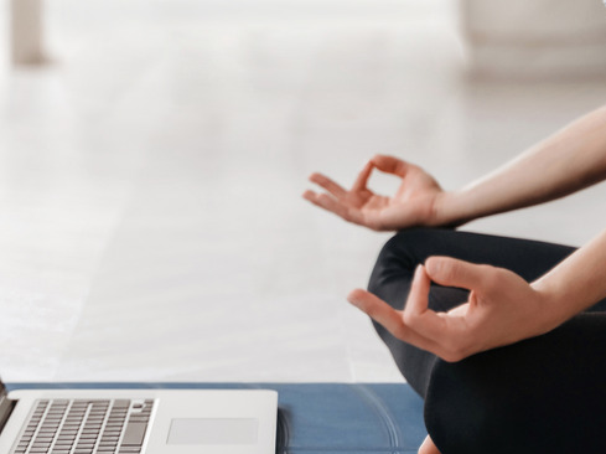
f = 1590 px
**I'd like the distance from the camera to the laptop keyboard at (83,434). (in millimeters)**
1166

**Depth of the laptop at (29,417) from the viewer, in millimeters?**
1209

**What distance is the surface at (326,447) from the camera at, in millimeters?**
1208

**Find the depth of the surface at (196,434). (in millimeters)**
1176

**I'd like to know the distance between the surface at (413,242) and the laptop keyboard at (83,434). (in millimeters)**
325

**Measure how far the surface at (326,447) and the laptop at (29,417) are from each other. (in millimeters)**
227

